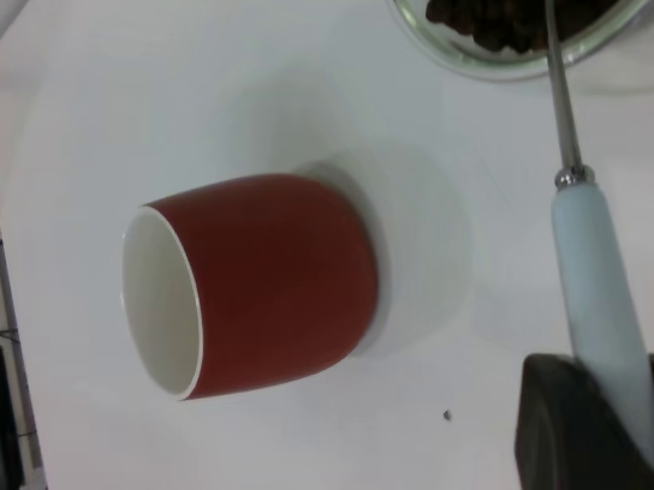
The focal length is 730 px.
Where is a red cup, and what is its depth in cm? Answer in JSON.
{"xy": [249, 273], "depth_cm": 27.8}
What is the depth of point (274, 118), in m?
0.368
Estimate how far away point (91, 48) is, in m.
0.549
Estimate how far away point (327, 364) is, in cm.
32.0
